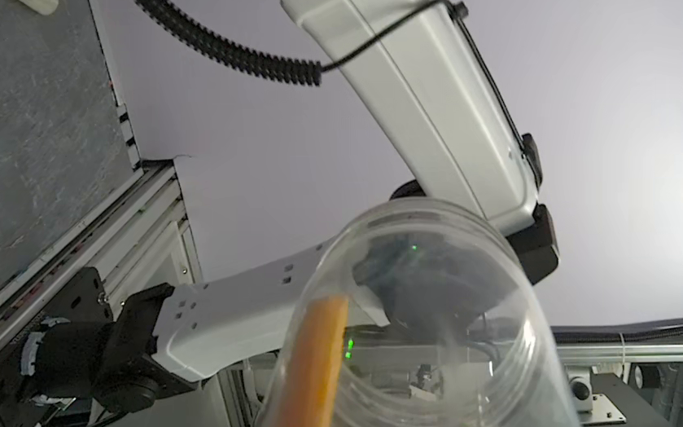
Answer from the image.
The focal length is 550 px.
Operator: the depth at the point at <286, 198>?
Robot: I'd estimate 77.6 cm.
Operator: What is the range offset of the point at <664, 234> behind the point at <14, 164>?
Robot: That's about 21.5 cm.
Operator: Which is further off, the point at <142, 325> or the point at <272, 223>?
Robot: The point at <272, 223> is farther.
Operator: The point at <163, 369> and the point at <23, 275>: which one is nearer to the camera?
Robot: The point at <163, 369> is in front.
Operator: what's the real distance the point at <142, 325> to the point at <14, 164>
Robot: Somewhere around 18.1 cm.
